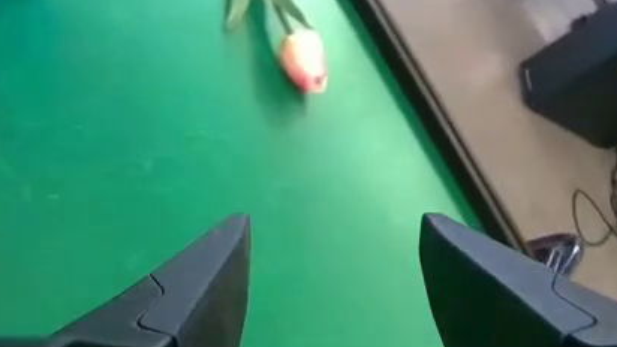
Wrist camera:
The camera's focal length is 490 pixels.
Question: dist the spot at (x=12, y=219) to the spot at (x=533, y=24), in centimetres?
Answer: 292.8 centimetres.

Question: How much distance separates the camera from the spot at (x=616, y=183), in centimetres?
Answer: 245.1 centimetres.

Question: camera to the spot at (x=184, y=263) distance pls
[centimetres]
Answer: 7.8 centimetres.

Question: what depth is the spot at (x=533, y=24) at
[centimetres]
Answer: 266.5 centimetres.

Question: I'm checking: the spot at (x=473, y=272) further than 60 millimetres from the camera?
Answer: Yes.

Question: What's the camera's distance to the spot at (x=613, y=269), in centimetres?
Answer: 212.0 centimetres.

